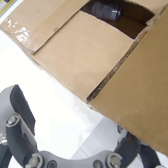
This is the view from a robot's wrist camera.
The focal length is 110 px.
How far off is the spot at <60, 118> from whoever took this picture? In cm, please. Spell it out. thirty centimetres
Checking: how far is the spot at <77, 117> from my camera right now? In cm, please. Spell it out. thirty centimetres
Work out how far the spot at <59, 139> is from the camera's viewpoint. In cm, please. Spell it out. twenty-eight centimetres
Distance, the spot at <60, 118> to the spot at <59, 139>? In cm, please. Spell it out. six centimetres
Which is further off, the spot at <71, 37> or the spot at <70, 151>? the spot at <70, 151>
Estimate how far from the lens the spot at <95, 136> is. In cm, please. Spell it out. twenty-eight centimetres
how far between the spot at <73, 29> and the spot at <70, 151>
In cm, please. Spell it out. twenty-eight centimetres
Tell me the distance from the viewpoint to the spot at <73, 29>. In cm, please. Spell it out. seventeen centimetres
